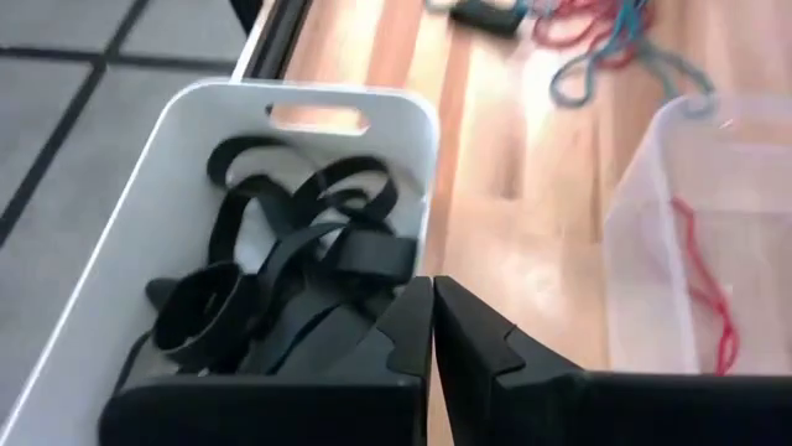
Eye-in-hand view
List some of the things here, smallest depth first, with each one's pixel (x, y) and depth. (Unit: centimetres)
1. black strap: [337, 335], 16.9 cm
2. black strap: [386, 259], 17.7 cm
3. black strap: [300, 316], 18.0 cm
4. black strap: [206, 315], 18.1 cm
5. black strap: [135, 349], 18.8 cm
6. black strap: [270, 275], 19.1 cm
7. white plastic bin: [162, 219], 20.2 cm
8. red cord: [714, 297], 21.5 cm
9. black strap: [275, 201], 21.9 cm
10. white plastic bin: [731, 165], 24.5 cm
11. teal cord: [628, 30], 29.5 cm

